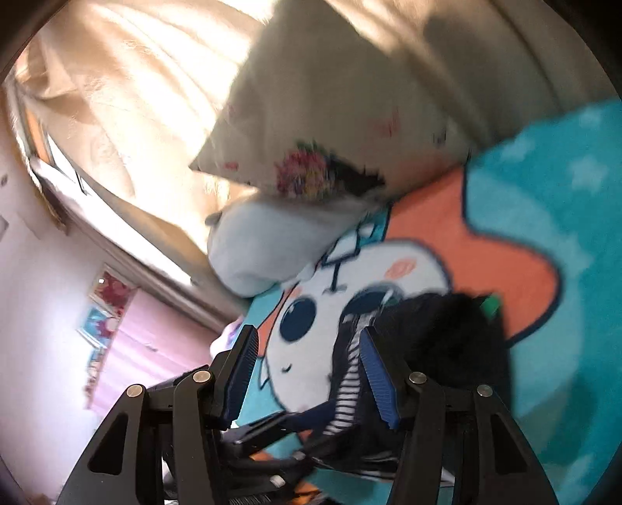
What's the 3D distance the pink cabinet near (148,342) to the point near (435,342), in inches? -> 78.5 inches
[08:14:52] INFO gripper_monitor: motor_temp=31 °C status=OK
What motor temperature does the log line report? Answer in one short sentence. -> The log reports a motor temperature of 31 °C.
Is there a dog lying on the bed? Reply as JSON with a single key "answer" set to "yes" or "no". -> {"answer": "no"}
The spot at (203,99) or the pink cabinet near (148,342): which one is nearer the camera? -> the spot at (203,99)
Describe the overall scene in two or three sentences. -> A black two-fingered gripper reaches over a bed covered in a bright turquoise sheet with a large cartoon character and pale stars. A dark, crumpled piece of fabric with some striped parts lies between its fingers, and pillows rest near a beige curtain. The view is tilted, with a white wall and a pink piece of furniture off to the left.
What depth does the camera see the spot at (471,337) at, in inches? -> 5.0 inches
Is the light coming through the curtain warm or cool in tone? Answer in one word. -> Warm
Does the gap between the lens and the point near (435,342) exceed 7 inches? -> no
